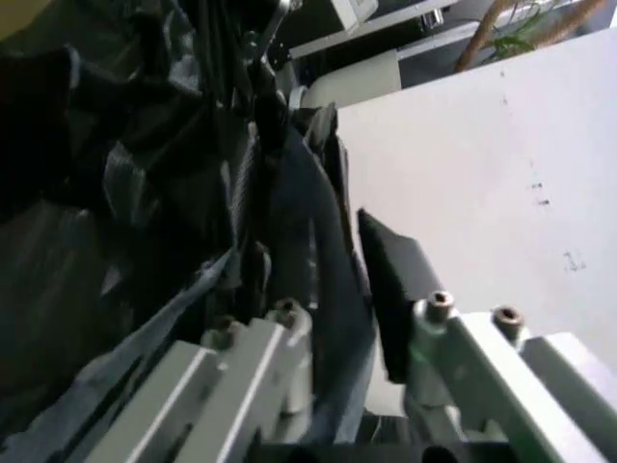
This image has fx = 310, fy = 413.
Distance between the spot at (588, 300) and the spot at (562, 327) please
Report lengths in centimeters. Answer: 5.3
I'd like the distance from the camera to the spot at (546, 229). Report lengths in centimeters. Answer: 53.4
Please report the distance between the lens and the spot at (602, 307). Report lengths in centimeters. Answer: 45.9
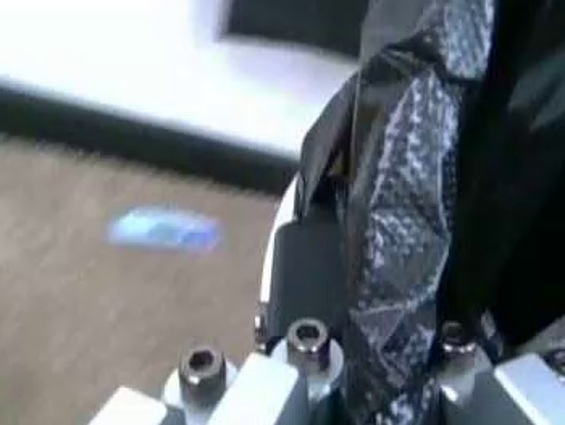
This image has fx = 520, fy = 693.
Distance between the bag at (412, 191) and the spot at (128, 99) please
Report lengths in centimeters. Answer: 45.5
I'd like the distance from the camera to the spot at (57, 231). Report lengths in centimeters. Answer: 47.8
Please report the distance between the lens and the bag at (412, 191). Report lengths in centimeters. Answer: 9.0
